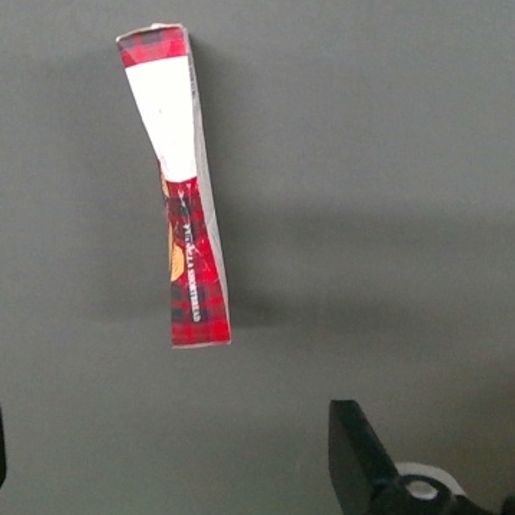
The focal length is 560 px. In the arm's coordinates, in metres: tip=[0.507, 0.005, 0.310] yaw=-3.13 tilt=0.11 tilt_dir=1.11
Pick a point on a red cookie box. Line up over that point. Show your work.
Red cookie box: pixel (181, 192)
Going straight down, the gripper lands at: (198, 226)
Gap right in the image ≈ -0.011 m
Gap up in the image ≈ 0.023 m
Image right, in the arm's axes = (cos(yaw), sin(yaw)) = (cos(-3.13), sin(-3.13)) = (-1.000, -0.012)
Image up, in the arm's axes = (-sin(yaw), cos(yaw)) = (0.012, -1.000)
Move = gap right · image right + gap up · image up = -0.011 · (-1.000, -0.012) + 0.023 · (0.012, -1.000) = (0.011, -0.023) m
New position = tip + move = (0.507, 0.005) + (0.011, -0.023) = (0.518, -0.018) m
Length of the move = √(0.011² + (-0.023)²) = 0.025 m
Lined up before the move (within 0.02 m)? 0.025 ≥ 0.02, so no
